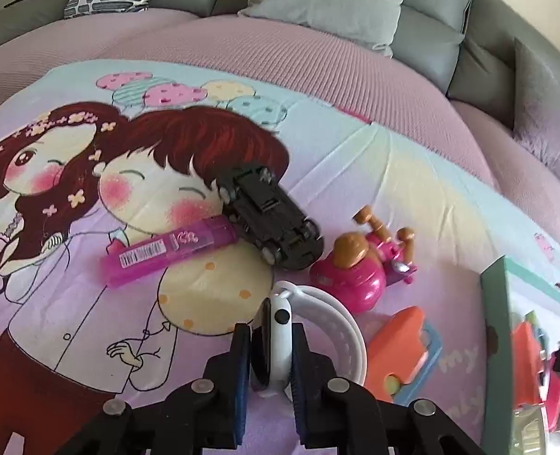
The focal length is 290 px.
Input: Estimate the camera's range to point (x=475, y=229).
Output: about 9.3 in
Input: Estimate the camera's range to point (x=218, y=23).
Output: about 20.1 in
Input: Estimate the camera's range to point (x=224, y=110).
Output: about 9.7 in
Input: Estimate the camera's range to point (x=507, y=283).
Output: about 6.3 in
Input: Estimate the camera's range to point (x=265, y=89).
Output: about 11.8 in
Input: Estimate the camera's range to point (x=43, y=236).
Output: about 5.4 in
